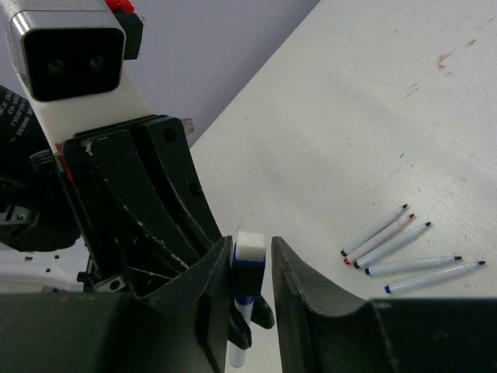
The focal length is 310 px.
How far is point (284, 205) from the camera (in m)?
0.431
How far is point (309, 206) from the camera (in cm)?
40.3
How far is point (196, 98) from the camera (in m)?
0.632
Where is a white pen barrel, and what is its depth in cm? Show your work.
Pixel: (425, 263)
Opposite edges: (365, 272), (455, 259)
Apparent span = √((455 - 365)² + (272 - 259)²) = 91 px
Real span ≈ 8.3 cm
Depth = focal length · real span / apparent span = 310 · 8.3 / 91 = 28.3 cm
